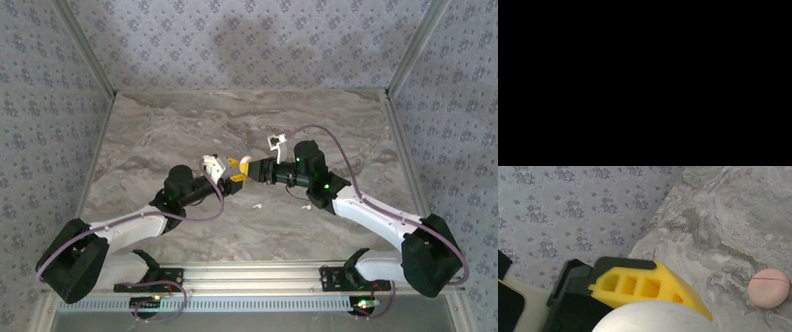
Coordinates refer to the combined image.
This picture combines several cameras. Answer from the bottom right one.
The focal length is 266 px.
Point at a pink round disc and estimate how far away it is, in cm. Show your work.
Pixel: (769, 287)
Opposite edges: (757, 305), (780, 271)
Size in pixels = √((780 - 757)² + (305 - 271)²) = 41 px
Physical size ≈ 4.9 cm
Distance from the camera = focal length · physical size / size in pixels = 266 · 4.9 / 41 = 31.8 cm
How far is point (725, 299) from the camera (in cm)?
37.5
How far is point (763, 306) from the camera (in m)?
0.312
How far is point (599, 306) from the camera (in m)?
0.156
